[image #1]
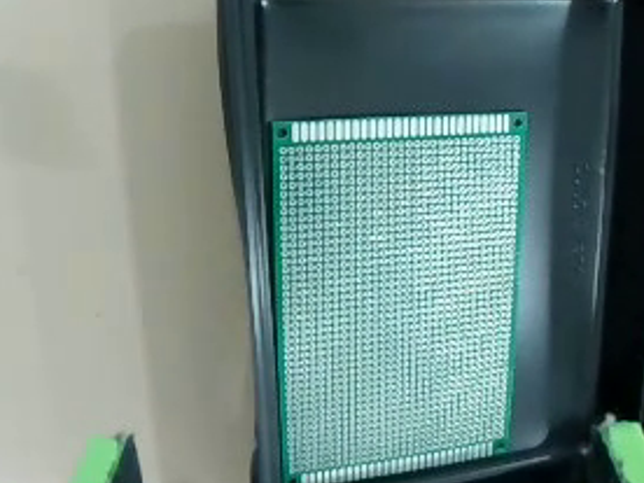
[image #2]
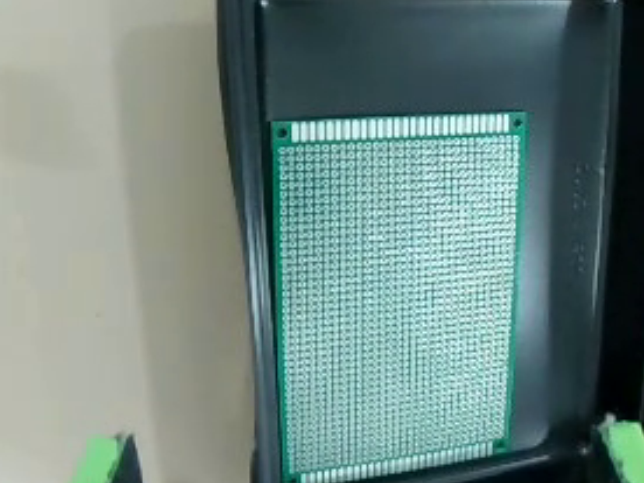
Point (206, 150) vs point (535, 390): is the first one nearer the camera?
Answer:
Yes
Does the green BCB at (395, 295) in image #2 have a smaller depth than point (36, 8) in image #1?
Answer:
No
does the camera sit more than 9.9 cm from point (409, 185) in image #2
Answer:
Yes
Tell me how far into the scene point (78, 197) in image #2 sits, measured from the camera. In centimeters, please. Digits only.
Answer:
22.8
